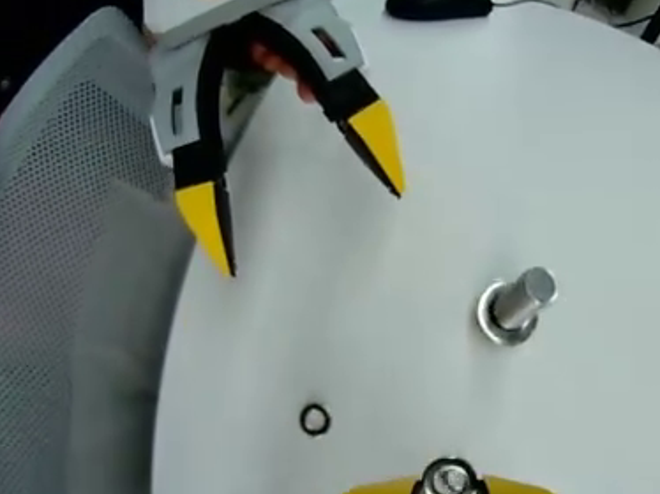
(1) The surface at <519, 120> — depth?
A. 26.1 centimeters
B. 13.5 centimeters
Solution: A
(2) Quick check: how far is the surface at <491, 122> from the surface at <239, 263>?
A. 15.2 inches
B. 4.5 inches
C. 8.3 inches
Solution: C
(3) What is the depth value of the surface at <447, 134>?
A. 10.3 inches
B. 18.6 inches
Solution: A
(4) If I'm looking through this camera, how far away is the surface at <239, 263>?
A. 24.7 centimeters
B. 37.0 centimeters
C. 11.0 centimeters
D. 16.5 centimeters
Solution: A
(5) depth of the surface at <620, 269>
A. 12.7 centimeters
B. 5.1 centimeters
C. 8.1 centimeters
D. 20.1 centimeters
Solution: D
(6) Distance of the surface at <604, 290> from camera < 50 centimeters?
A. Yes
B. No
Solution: A
